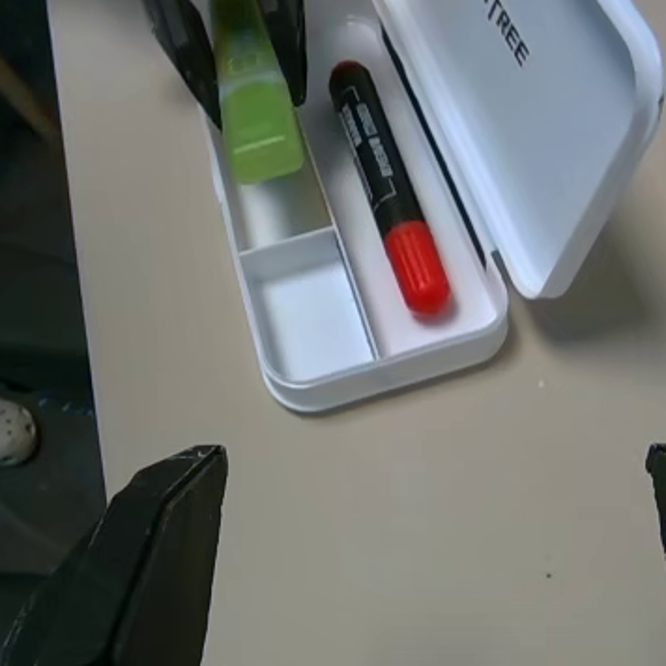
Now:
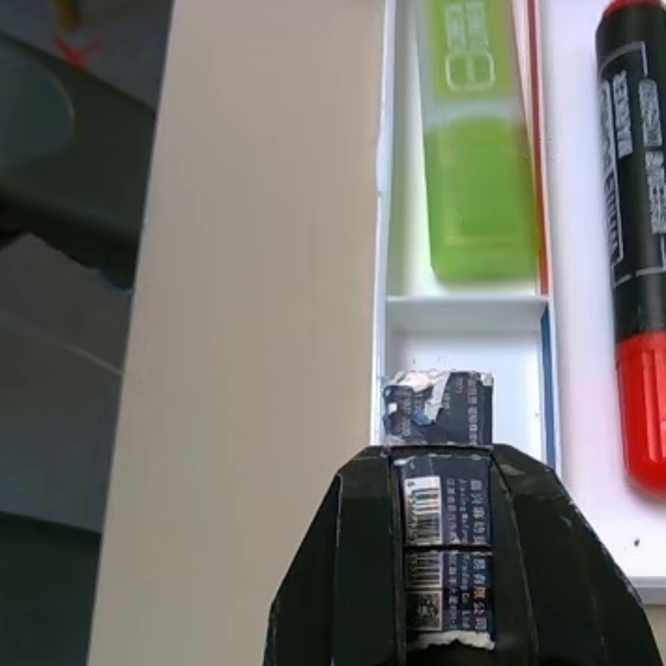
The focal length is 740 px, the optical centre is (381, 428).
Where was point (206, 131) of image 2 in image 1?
[105, 205]
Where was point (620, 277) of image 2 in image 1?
[374, 207]
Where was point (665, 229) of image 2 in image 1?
[389, 173]
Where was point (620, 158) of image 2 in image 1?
[356, 147]
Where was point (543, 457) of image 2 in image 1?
[358, 315]
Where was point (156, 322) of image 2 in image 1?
[102, 317]
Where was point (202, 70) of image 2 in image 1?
[93, 172]
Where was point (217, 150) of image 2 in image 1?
[115, 213]
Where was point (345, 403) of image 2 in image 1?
[233, 325]
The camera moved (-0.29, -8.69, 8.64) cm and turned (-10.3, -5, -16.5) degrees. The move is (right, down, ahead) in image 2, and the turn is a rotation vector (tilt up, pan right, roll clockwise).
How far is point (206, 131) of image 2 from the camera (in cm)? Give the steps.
In image 1: (105, 205)
Lens distortion: small
With the camera's turn undone = (105, 205) rotated by (10.3, 5, 16.5) degrees = (254, -7)
Disparity in y = -7 - 131 = -138 px
Pixels from centre = -7 - 428 = -435 px
Depth = (focal length · move down - pixels from centre · move ahead) / disparity = (740 · (-8.69) - (-435) · 8.64) / (-138) = (-6430.6 - (-3758.4)) / (-138) = -2672.2 / (-138) = 19.4 cm
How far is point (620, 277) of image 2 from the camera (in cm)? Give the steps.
In image 1: (374, 207)
Lens distortion: small
With the camera's turn undone = (374, 207) rotated by (10.3, 5, 16.5) degrees = (528, 69)
Disparity in y = 69 - 277 = -208 px
Pixels from centre = 69 - 428 = -359 px
Depth = (focal length · move down - pixels from centre · move ahead) / disparity = (740 · (-8.69) - (-359) · 8.64) / (-208) = (-6430.6 - (-3101.76)) / (-208) = -3328.84 / (-208) = 16.0 cm
